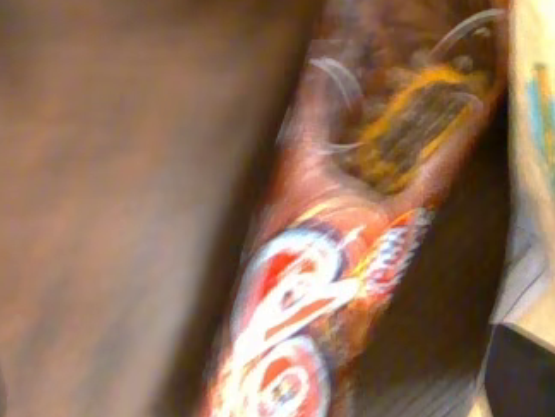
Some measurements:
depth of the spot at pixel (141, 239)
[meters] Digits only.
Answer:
0.159
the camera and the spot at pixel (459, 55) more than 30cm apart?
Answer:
No
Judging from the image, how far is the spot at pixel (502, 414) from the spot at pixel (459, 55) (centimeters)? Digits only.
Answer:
8.1
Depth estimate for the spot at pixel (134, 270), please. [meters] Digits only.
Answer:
0.162
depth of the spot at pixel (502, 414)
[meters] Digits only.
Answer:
0.094
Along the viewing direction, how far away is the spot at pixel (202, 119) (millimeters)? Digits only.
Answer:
147
